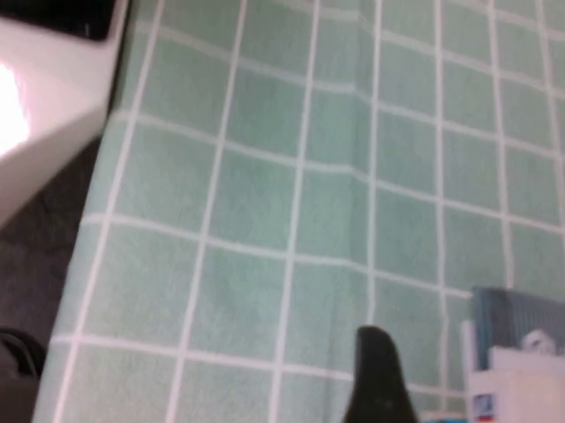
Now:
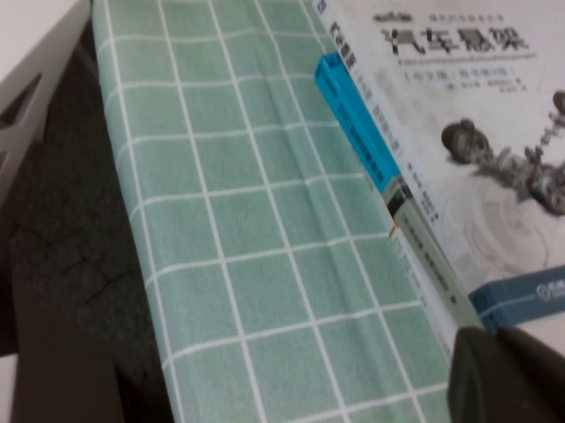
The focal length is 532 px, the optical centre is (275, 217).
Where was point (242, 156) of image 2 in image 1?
out of view
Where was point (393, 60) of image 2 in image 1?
out of view
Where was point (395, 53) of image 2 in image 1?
out of view
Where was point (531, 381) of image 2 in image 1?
on the gripper
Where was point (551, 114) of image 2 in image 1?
out of view
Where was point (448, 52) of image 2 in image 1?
out of view
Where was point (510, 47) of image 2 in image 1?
out of view
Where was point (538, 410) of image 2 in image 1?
on the gripper
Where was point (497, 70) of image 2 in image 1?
out of view
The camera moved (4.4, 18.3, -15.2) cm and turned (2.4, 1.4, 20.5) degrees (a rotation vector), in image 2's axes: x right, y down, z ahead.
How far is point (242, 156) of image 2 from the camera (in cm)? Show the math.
Same point in image 1: out of view, so can't triangulate
Estimated depth ≈ 29.2 cm
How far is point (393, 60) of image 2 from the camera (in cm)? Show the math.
Same point in image 1: out of view, so can't triangulate
Estimated depth ≈ 26.0 cm
